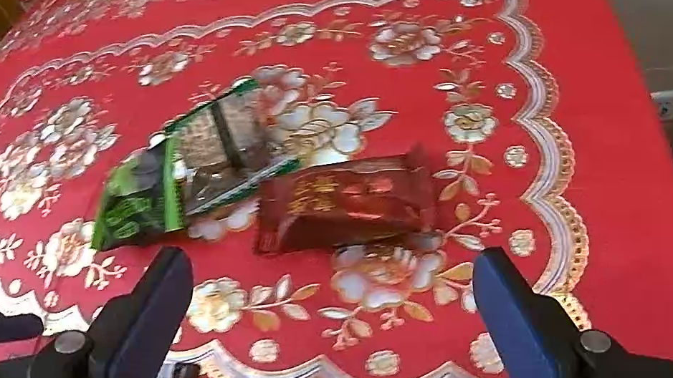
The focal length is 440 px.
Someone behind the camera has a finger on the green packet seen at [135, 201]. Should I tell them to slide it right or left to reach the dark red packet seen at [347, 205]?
Right.
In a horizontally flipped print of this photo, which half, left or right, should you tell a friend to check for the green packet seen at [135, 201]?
Right.
